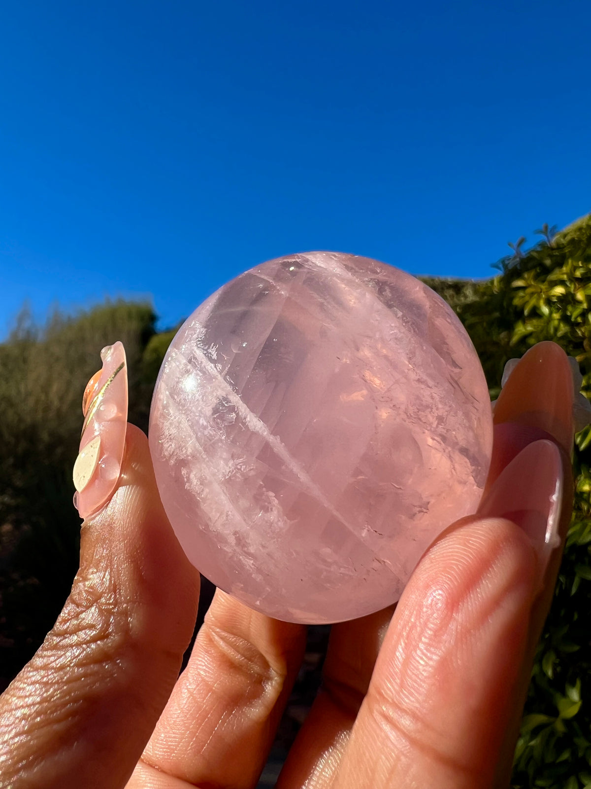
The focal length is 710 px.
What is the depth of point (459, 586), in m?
0.106
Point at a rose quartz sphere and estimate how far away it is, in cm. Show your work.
Position in the image: (320, 432)
Endpoints: (266, 612), (367, 259)
Apparent span = √((367 - 266)² + (612 - 259)²) = 367 px
Physical span ≈ 5.9 cm
Depth = focal length · physical span / apparent span = 710 · 5.9 / 367 = 11.4 cm
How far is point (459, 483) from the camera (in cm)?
11.5
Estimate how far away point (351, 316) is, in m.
0.117
